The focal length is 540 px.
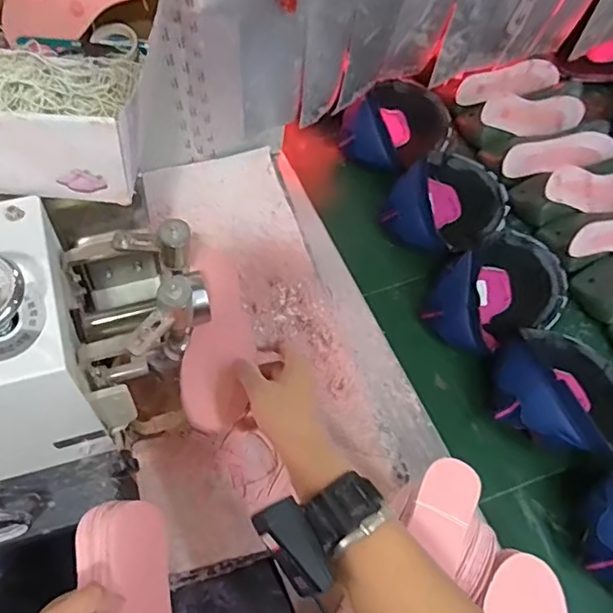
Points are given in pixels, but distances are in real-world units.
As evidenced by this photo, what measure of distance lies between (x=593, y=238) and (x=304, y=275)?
0.40 meters

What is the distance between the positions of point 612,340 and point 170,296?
2.138ft

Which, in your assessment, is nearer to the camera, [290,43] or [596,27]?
[290,43]

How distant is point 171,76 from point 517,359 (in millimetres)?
558

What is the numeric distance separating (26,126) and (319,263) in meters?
0.46

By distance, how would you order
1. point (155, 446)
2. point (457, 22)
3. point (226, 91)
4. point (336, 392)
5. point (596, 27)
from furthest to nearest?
point (596, 27) > point (457, 22) > point (226, 91) > point (336, 392) > point (155, 446)

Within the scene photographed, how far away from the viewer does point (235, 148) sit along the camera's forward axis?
2.768 feet

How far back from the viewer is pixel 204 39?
672 millimetres

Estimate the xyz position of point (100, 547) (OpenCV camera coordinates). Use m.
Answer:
(-0.179, 0.209, 0.429)

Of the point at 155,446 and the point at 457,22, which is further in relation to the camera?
the point at 457,22

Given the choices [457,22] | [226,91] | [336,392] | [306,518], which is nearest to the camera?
[306,518]

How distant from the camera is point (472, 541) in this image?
0.54m

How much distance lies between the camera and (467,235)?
0.90 meters

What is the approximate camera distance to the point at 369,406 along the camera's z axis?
676 millimetres

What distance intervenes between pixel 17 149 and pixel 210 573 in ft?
1.51

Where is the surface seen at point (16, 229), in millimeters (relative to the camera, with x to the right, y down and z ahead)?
(-244, -65, 421)

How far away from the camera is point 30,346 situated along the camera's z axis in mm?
368

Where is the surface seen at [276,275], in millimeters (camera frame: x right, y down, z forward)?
(-46, -42, 753)

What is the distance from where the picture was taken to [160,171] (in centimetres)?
80.9

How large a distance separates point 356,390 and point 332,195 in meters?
0.40

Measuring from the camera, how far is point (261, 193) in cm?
81.3

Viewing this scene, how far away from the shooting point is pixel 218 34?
0.68m

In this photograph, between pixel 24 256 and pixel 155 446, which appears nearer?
pixel 24 256
